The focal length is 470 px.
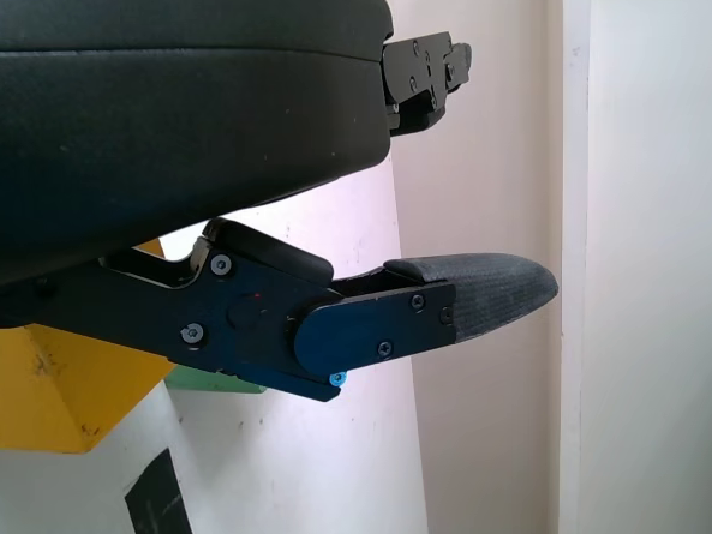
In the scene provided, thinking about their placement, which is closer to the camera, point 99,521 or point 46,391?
point 46,391

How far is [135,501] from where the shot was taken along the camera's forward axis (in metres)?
0.185

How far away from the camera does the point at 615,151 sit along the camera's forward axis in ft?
1.653

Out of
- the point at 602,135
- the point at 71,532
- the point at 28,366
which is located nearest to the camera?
the point at 28,366

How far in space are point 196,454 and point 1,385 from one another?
0.441ft

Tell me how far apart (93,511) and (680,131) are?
0.581 m

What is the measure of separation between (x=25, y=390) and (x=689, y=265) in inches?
24.16

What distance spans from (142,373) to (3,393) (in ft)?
0.102

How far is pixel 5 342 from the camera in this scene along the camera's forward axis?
103 millimetres

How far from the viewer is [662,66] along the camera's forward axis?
0.471 meters

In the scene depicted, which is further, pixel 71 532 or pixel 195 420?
pixel 195 420

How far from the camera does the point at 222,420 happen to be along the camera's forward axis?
0.250m

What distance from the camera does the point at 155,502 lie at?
19.7 centimetres

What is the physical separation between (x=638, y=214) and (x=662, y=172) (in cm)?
4.9

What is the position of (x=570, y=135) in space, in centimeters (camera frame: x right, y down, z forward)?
(21.7, -13.4, 47.5)

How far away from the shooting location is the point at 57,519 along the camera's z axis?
0.494ft

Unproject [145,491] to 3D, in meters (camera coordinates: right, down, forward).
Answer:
(-0.086, 0.092, 0.192)

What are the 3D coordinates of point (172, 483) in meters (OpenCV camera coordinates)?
(-0.082, 0.096, 0.208)

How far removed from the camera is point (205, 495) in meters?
0.232

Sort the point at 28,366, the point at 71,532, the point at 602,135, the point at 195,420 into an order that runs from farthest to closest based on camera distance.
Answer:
the point at 602,135, the point at 195,420, the point at 71,532, the point at 28,366

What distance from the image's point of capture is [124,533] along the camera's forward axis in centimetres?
17.8

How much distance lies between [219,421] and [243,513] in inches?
2.34

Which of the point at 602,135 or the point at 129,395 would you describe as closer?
the point at 129,395
